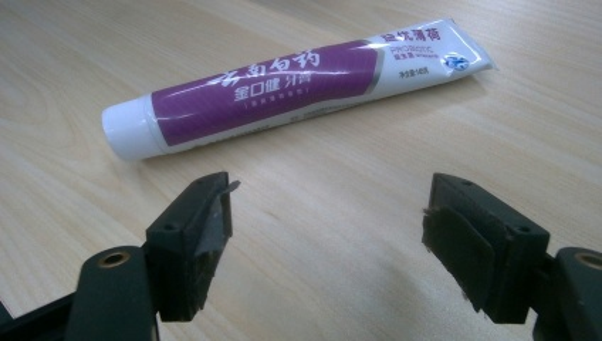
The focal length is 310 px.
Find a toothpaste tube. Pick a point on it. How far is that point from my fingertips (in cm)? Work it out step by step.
Where the fingertips would meet: pixel (324, 188), depth ≈ 11.2 cm
Toothpaste tube: pixel (291, 88), depth ≈ 14.3 cm
Forward = object depth − fingertip depth = 14.3 − 11.2 = 3.1 cm
Right of the fingertips ≈ -1.3 cm
Down from the fingertips ≈ -4.4 cm
Straight-line distance = √(forward² + right² + down²) = √(3.1² + (-1.3)² + (-4.4)²) = 5.5 cm
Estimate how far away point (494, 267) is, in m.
0.067
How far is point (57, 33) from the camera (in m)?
0.224
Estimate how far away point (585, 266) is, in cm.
5.9
